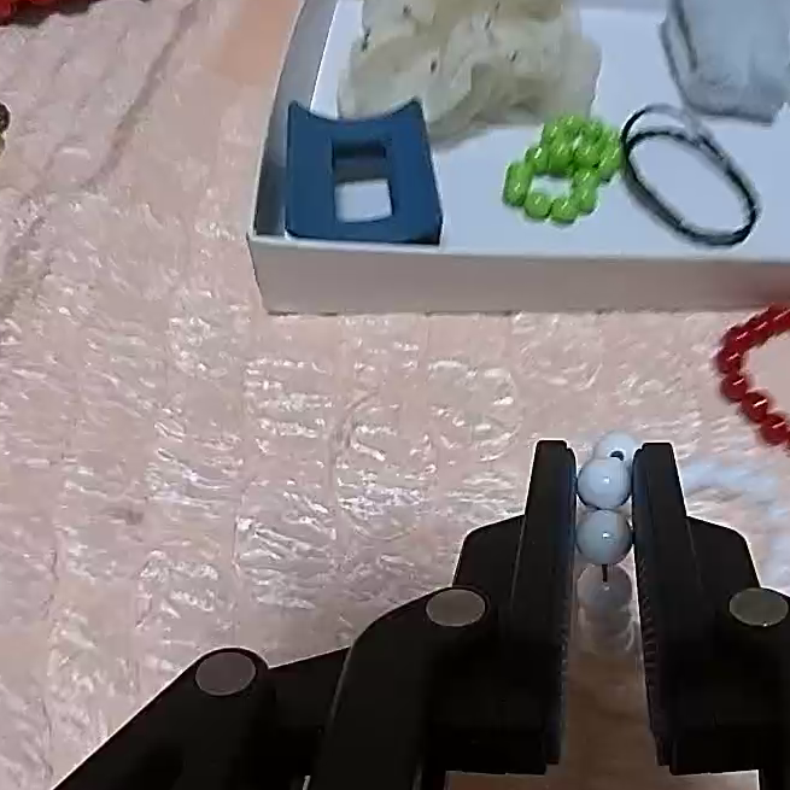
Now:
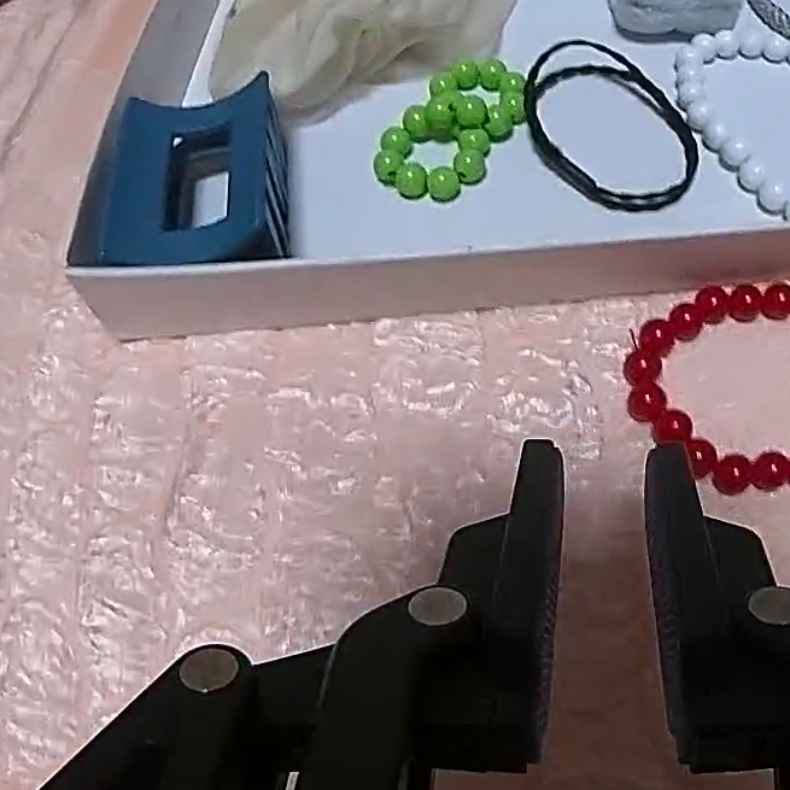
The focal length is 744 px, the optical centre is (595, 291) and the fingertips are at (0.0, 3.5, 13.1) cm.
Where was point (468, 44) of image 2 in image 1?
[566, 101]
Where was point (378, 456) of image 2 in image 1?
[528, 417]
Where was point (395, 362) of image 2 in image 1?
[533, 346]
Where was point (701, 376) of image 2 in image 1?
[773, 369]
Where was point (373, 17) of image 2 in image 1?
[503, 68]
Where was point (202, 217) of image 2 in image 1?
[349, 215]
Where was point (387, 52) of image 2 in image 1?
[507, 99]
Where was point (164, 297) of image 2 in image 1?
[348, 271]
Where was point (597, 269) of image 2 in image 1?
[691, 282]
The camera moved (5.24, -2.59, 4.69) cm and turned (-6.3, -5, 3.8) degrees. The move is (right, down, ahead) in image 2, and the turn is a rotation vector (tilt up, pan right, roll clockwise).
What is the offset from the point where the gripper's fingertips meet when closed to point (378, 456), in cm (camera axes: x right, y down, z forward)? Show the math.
Same point in image 1: (528, 417)
Lens distortion: small
With the camera's turn undone = (528, 417) rotated by (6.3, 5, -3.8) degrees = (599, 336)
Disparity in x = 599 − 378 = 221 px
Pixels from centre = 599 − 595 = 4 px
Depth = (focal length × move right − pixels from centre × move ahead) ÷ disparity = (744 × 5.24 − 4 × 4.69) ÷ 221 = (3898.56 − 18.76) ÷ 221 = 3879.8 ÷ 221 = 17.6 cm
Right of the camera ≈ -5.4 cm
Down from the camera ≈ 4.1 cm
From the fingertips = (right, down, depth) − fingertips = (-5.4, 4.1, 17.6) − (0.0, 3.5, 13.1) = (-5.4, 0.6, 4.5) cm
Would the fingertips close on that exact spot? no
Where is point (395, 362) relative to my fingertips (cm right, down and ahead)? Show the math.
Same point in image 1: (533, 346)
Lens distortion: small
With the camera's turn undone = (533, 346) rotated by (6.3, 5, -3.8) degrees = (599, 266)
Disparity in x = 599 − 395 = 204 px
Pixels from centre = 599 − 595 = 4 px
Depth = (focal length × move right − pixels from centre × move ahead) ÷ disparity = (744 × 5.24 − 4 × 4.69) ÷ 204 = (3898.56 − 18.76) ÷ 204 = 3879.8 ÷ 204 = 19.0 cm
Right of the camera ≈ -5.3 cm
Down from the camera ≈ 1.9 cm
From the fingertips = (right, down, depth) − fingertips = (-5.3, 1.9, 19.0) − (0.0, 3.5, 13.1) = (-5.3, -1.6, 5.9) cm
Would the fingertips close on that exact spot? no
